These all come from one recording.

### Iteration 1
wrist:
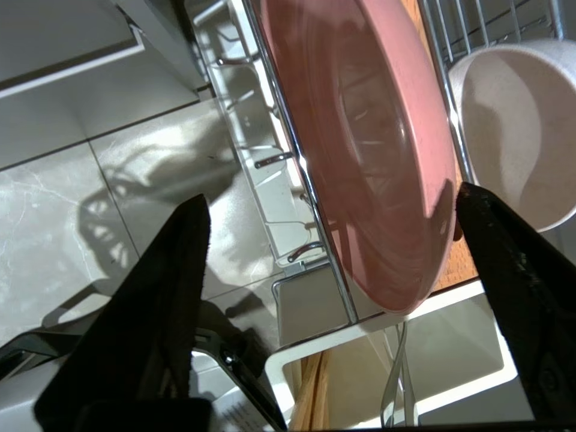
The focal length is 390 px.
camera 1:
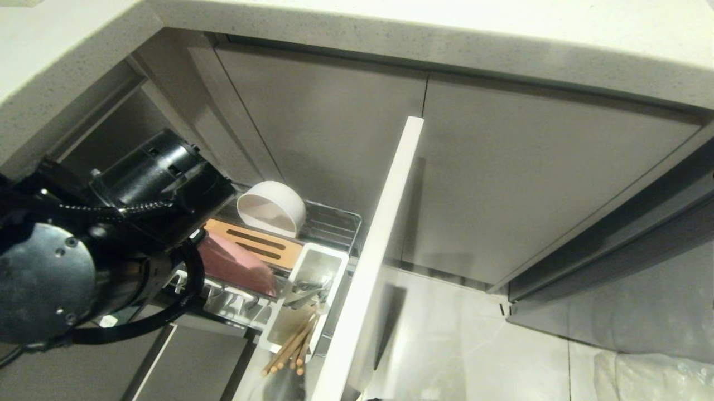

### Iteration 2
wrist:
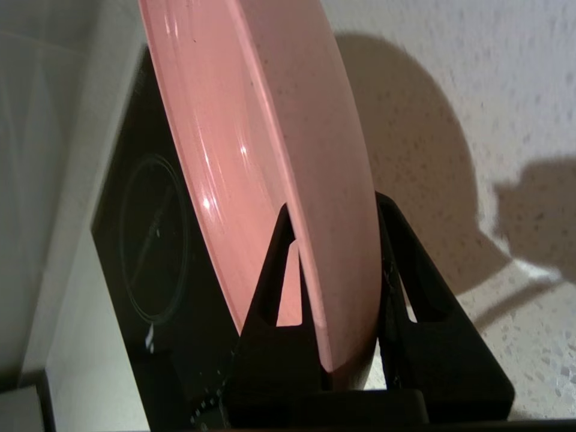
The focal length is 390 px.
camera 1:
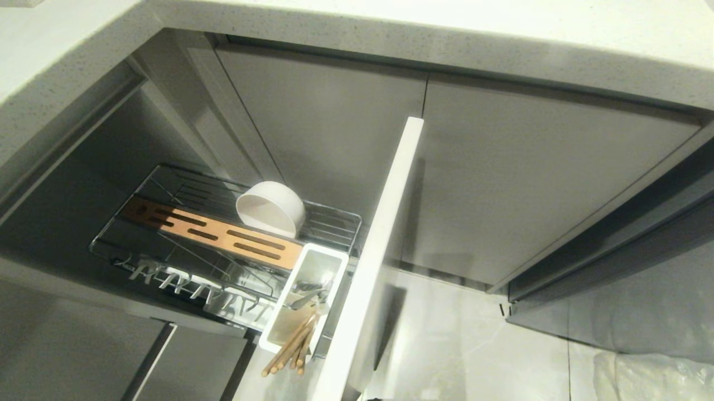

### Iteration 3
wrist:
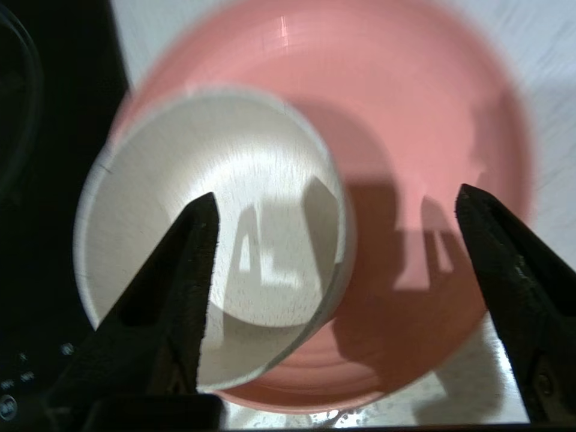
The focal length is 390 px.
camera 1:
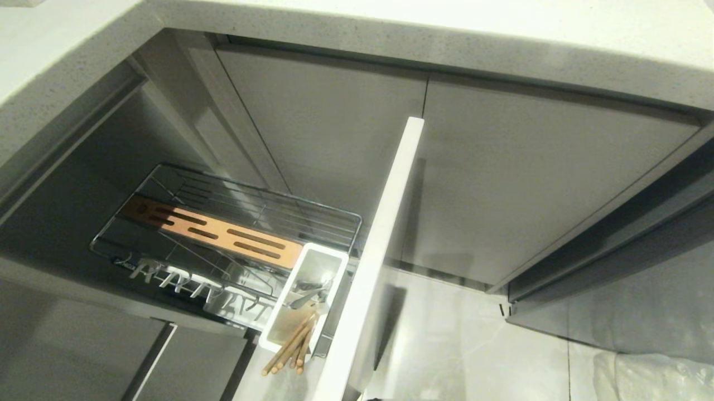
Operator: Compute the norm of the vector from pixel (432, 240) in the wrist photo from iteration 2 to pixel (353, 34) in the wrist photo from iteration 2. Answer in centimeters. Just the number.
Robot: 13.8
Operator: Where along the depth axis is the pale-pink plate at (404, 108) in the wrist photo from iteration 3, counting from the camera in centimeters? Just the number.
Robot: 18.6
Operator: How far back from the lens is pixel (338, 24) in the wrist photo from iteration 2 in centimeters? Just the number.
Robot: 25.3
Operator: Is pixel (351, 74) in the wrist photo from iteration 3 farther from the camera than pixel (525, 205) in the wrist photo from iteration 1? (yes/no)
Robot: No
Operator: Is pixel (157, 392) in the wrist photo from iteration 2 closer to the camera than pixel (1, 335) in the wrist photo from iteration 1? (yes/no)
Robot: Yes
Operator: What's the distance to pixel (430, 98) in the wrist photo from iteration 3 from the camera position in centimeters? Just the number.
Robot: 18.1
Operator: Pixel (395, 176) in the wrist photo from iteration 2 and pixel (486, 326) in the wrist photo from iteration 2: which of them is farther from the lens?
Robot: pixel (395, 176) in the wrist photo from iteration 2
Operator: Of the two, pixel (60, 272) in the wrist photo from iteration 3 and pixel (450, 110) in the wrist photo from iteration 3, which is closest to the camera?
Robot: pixel (450, 110) in the wrist photo from iteration 3
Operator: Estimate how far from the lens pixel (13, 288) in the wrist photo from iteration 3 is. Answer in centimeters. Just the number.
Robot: 25.0
